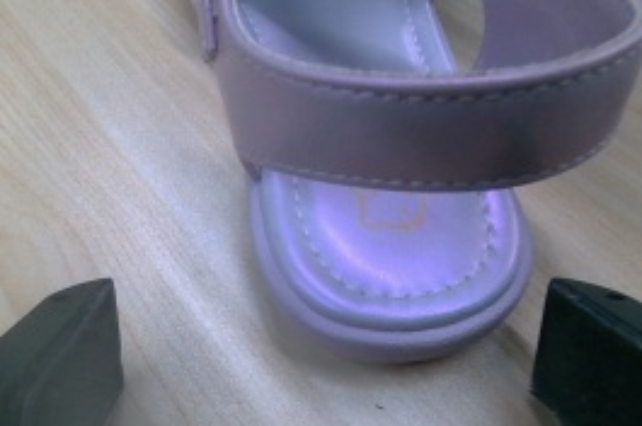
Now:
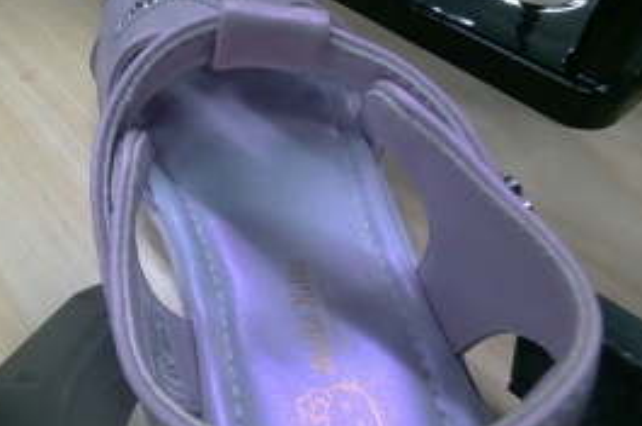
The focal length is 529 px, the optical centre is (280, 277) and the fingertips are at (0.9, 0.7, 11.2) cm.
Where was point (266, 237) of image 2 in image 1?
[325, 47]
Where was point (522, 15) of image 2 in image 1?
out of view
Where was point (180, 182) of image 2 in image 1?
out of view
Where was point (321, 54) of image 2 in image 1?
out of view
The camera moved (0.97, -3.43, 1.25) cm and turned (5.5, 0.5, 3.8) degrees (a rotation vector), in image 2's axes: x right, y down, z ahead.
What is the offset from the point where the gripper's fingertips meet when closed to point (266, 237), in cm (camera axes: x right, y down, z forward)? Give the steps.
Same point in image 1: (325, 47)
Lens distortion: small
With the camera's turn undone = (325, 47) rotated by (-5.5, -0.5, -3.8) degrees = (306, 103)
Shift in y = 103 - 237 = -134 px
Pixels from centre = 103 - 277 = -174 px
Depth = (focal length * move down - pixels from centre * move ahead) / shift = (529 * (-3.43) - (-174) * 1.25) / (-134) = (-1814.47 - (-217.5)) / (-134) = -1596.97 / (-134) = 11.9 cm
Right of the camera = (x - centre x) * depth / focal length = (266 - 280) * 11.9 / 529 = -0.3 cm
Down from the camera = (y - centre y) * depth / focal length = (237 - 277) * 11.9 / 529 = -0.9 cm
From the fingertips = (right, down, depth) - fingertips = (-0.3, -0.9, 11.9) - (0.9, 0.7, 11.2) = (-1.2, -1.6, 0.7) cm
Between the fingers? maybe
